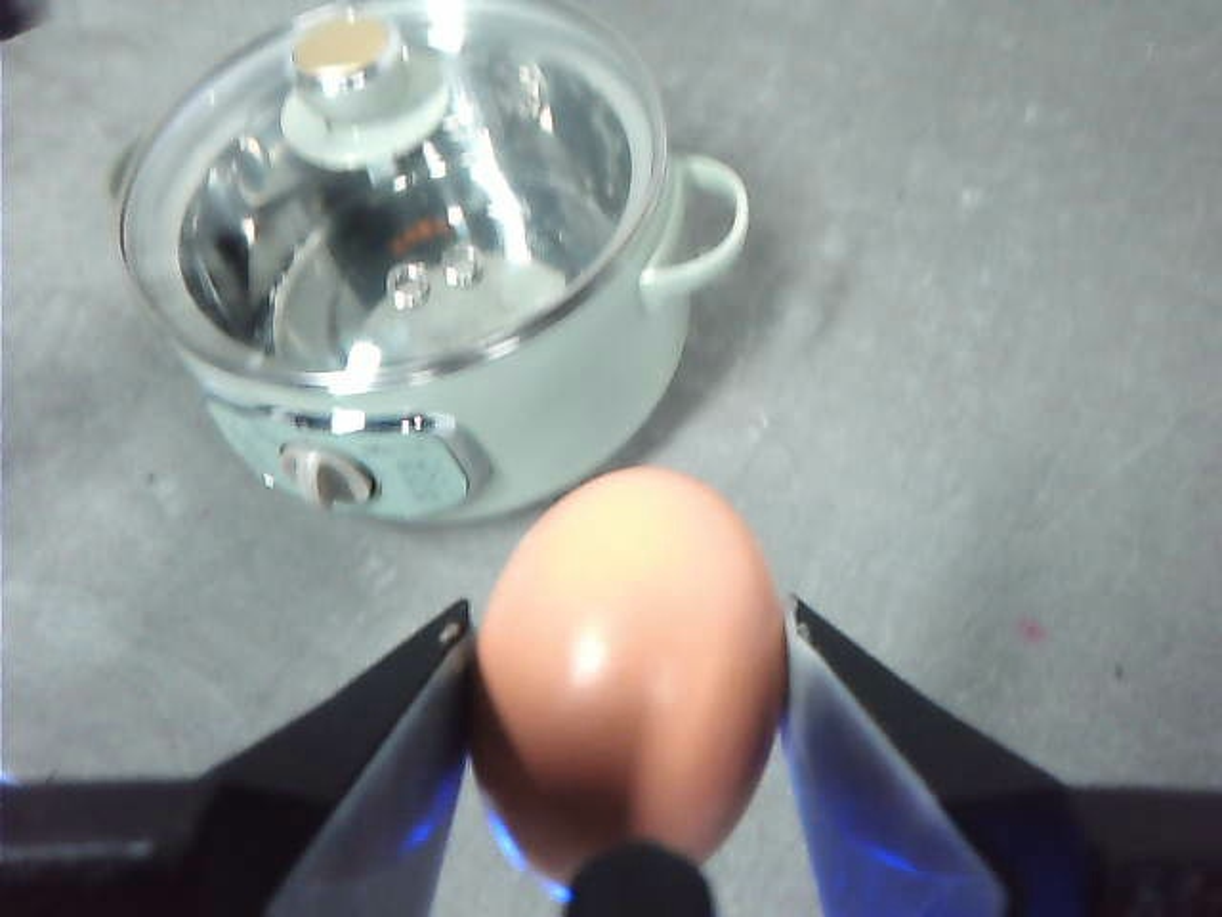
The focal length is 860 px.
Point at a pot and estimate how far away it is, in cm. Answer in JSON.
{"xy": [401, 230], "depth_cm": 48.7}
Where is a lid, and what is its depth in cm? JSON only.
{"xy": [346, 144], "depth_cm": 34.0}
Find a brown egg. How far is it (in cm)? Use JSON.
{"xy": [631, 644], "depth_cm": 9.9}
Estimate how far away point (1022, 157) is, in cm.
52.7
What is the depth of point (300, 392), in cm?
32.4
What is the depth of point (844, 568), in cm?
40.8
